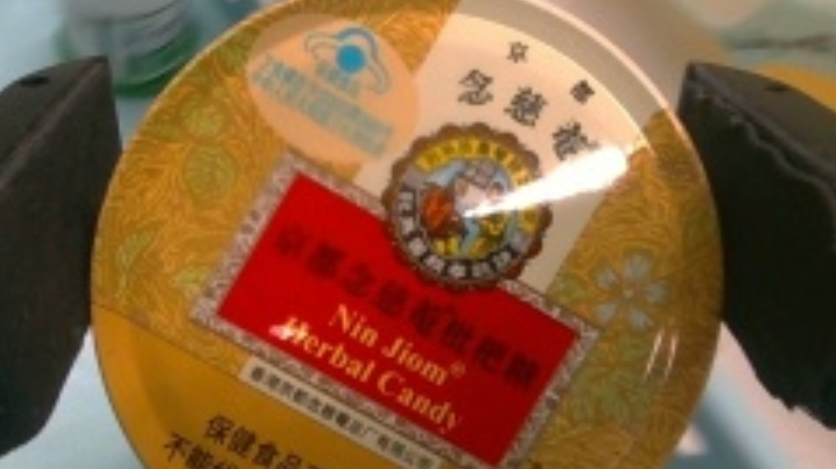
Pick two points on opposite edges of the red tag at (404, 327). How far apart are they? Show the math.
Real span ≈ 3.3 cm
Edges: (255, 242), (538, 403)
Span in the image = √((538 - 255)² + (403 - 242)²) = 326 px
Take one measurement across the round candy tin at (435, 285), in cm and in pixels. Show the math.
Real span ≈ 6.4 cm
Edges: (96, 285), (718, 285)
Span in the image = 718 - 96 = 622 px
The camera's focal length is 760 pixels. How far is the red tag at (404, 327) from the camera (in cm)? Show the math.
Distance = focal length × real span / span in the image = 760 × 3.3 / 326 = 7.7 cm
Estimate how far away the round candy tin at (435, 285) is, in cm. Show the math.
Distance = focal length × real span / span in the image = 760 × 6.4 / 622 = 7.8 cm
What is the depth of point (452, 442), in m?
0.077
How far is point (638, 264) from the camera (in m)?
0.078
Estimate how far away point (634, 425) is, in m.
0.078
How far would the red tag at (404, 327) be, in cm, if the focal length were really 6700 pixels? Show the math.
Distance = focal length × real span / span in the image = 6700 × 3.3 / 326 = 67.8 cm
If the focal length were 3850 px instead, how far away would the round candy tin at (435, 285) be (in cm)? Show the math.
Distance = focal length × real span / span in the image = 3850 × 6.4 / 622 = 39.6 cm
